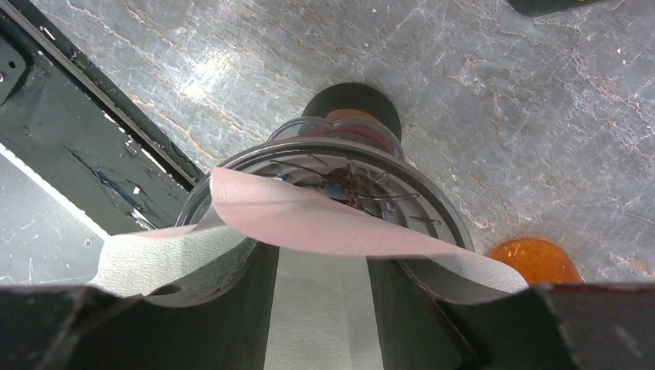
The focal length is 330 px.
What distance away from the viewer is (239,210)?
0.293 ft

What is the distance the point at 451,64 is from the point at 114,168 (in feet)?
1.114

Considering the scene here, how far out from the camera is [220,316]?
0.067m

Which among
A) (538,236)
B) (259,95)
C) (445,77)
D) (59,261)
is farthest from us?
(59,261)

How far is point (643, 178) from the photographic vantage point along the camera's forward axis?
291mm

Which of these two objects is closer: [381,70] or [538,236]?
[381,70]

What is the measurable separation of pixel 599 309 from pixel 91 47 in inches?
15.12

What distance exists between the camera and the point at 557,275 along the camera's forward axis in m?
0.299

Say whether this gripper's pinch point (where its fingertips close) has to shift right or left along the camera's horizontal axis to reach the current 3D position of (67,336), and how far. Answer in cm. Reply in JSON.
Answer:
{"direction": "left", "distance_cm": 2.3}

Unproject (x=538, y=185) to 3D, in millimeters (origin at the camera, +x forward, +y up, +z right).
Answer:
(303, 0, 195)

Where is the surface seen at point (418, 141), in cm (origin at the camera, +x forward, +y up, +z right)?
(30.0, 4.0, 8.3)

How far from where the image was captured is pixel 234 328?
0.252 ft

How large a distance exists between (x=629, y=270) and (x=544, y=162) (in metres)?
0.153

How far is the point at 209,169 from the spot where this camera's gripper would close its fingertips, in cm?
21.9

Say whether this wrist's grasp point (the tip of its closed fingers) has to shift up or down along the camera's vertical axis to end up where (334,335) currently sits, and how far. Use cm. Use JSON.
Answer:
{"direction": "down", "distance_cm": 4.6}

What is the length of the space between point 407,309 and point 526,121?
27.0 cm

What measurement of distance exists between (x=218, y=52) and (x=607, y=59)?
316 mm

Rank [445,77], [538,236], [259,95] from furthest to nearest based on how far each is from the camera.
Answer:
[538,236] → [259,95] → [445,77]

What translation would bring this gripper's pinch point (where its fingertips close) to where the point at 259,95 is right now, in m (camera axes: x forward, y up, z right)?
(0.150, 0.099, -0.058)

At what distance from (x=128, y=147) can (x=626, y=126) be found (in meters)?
0.454

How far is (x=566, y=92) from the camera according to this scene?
0.271 meters

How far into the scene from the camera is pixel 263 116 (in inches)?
12.06

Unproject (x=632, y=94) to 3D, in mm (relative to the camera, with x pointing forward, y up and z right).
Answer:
(266, 74, 247)

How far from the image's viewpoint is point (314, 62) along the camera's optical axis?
0.928 ft

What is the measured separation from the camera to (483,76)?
273mm

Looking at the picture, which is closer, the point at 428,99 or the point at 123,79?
the point at 428,99
